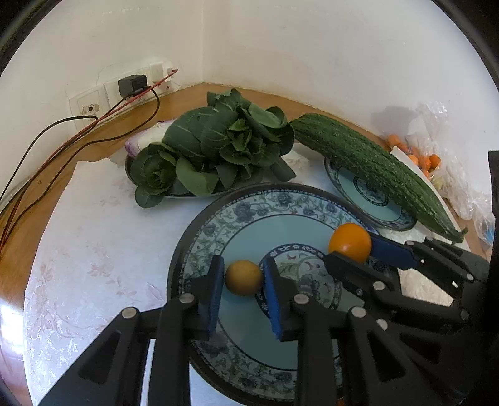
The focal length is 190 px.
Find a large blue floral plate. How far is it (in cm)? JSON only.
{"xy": [218, 219], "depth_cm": 14.6}
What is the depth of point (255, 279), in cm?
11.1
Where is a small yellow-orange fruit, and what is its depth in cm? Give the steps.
Pixel: (243, 278)
Opposite edges: (243, 259), (243, 296)
Size in the image = 296 − 259 = 37 px
Physical size ≈ 2.3 cm
Distance = focal length × physical size ÷ size in the image = 190 × 2.3 ÷ 37 = 11.8 cm
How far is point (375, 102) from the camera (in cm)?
30.8
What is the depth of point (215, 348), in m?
0.090
